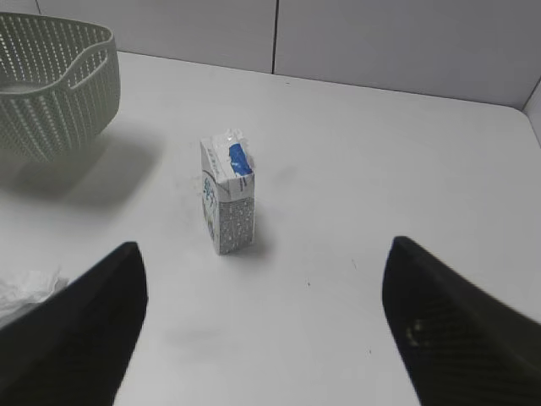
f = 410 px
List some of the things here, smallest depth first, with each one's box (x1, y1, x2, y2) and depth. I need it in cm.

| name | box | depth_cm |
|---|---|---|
| white and blue carton | [200, 130, 254, 255] | 35.9 |
| white crumpled plastic bag | [0, 270, 68, 327] | 36.6 |
| gray plastic basket | [0, 13, 120, 162] | 37.2 |

